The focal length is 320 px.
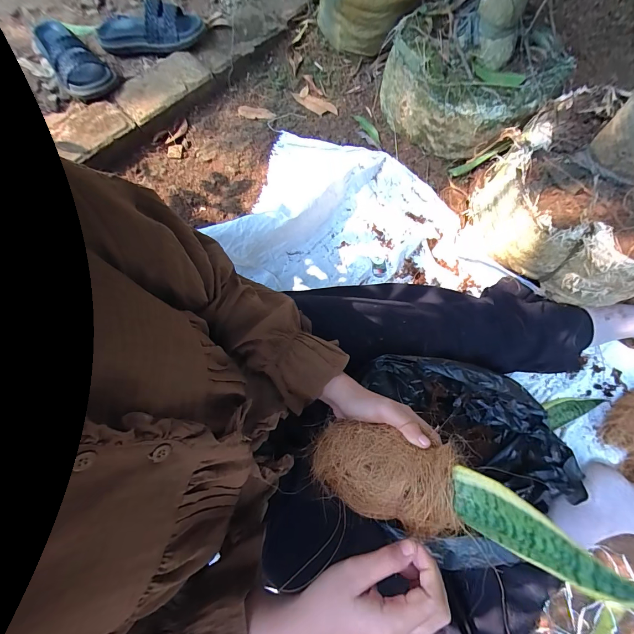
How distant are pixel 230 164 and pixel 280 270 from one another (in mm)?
278

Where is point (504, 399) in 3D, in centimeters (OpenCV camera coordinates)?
(32.4, 14.3, 55.8)

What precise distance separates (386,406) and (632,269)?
43.0 centimetres

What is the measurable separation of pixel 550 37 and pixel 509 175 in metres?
0.321

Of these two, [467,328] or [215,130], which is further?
[215,130]

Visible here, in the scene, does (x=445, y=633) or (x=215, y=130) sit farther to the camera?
(x=215, y=130)

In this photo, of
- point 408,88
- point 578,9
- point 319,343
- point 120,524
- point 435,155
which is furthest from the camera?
point 578,9

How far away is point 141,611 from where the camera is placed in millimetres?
241

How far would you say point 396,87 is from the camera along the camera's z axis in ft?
2.124

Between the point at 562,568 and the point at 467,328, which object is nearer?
the point at 562,568

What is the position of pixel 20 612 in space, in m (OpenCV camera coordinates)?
(-0.160, 0.159, 0.174)

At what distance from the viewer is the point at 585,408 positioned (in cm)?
61.7

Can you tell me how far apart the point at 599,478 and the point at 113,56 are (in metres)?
1.299

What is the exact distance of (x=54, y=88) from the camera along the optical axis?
731 millimetres

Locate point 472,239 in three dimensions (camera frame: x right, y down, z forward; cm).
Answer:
(30.4, -15.1, 63.1)

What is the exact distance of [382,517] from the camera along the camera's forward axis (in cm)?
32.7

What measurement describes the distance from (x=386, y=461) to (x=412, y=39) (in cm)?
72.6

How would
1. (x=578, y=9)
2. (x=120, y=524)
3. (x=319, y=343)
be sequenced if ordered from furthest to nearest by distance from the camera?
(x=578, y=9) → (x=319, y=343) → (x=120, y=524)

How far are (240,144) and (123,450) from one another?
703 millimetres

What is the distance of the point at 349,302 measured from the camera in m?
0.521

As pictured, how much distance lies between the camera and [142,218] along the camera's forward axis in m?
0.273

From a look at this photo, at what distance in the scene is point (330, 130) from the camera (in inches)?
29.66

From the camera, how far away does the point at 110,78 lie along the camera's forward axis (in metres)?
0.686
